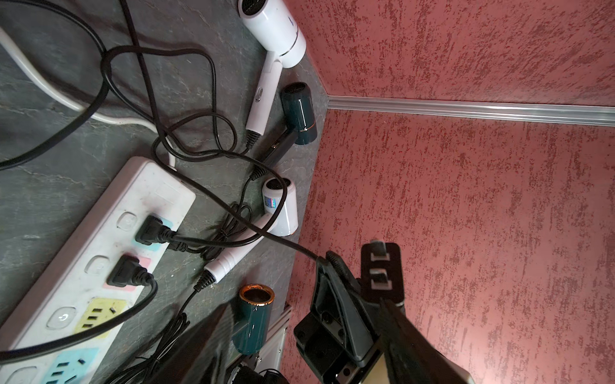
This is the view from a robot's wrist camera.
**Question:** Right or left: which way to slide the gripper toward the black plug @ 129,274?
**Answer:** Going by the photo, left.

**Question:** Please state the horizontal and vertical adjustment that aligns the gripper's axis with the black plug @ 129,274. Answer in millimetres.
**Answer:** Move 169 millimetres to the left and 72 millimetres down.

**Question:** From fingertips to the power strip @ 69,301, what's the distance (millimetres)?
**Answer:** About 224 millimetres from the power strip @ 69,301.

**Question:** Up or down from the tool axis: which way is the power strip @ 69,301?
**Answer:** Shift down.

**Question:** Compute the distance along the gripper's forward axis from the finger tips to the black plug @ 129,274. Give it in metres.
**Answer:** About 0.088 metres.

